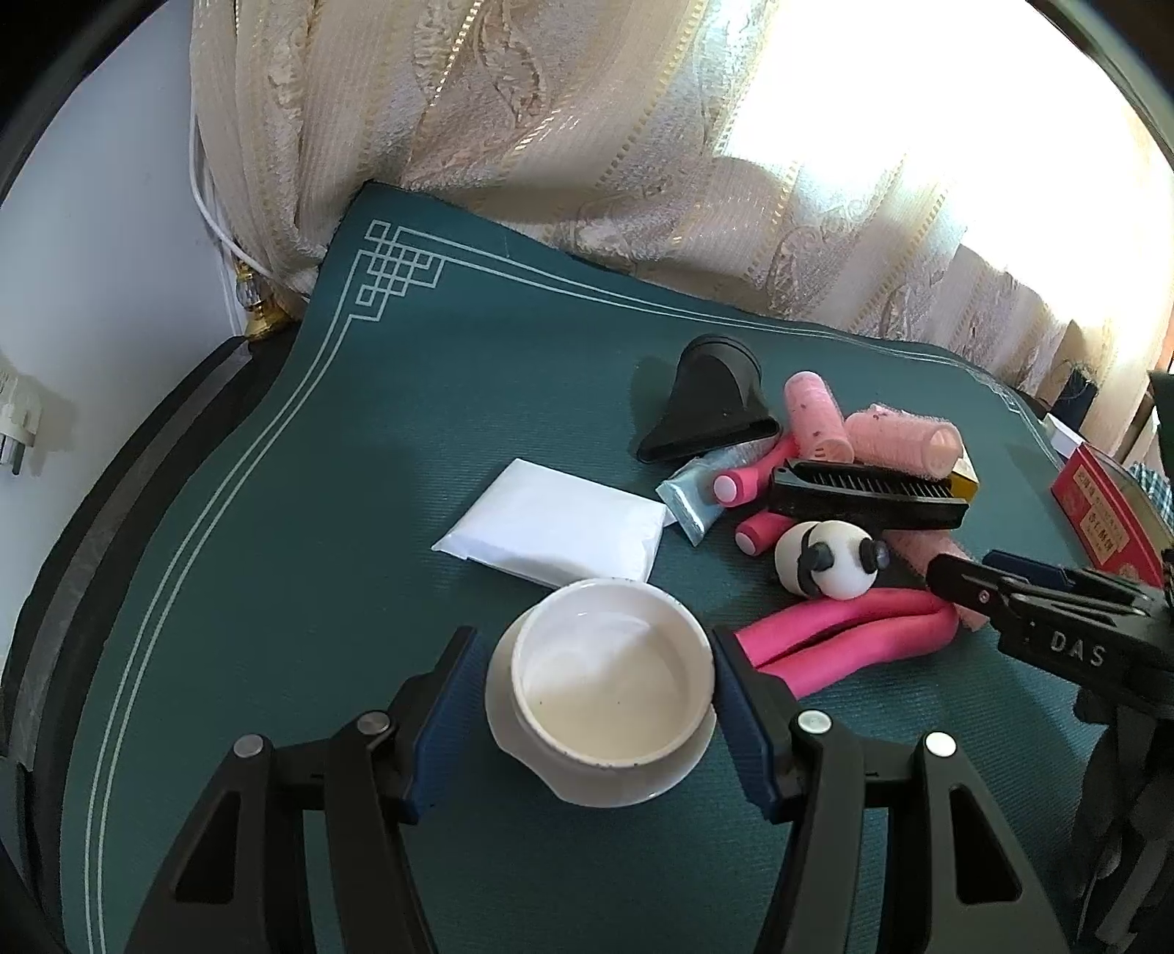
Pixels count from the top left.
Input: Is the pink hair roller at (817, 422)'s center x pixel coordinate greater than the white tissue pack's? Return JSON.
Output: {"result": "yes"}
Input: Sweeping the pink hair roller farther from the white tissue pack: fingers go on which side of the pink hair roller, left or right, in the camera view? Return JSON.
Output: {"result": "left"}
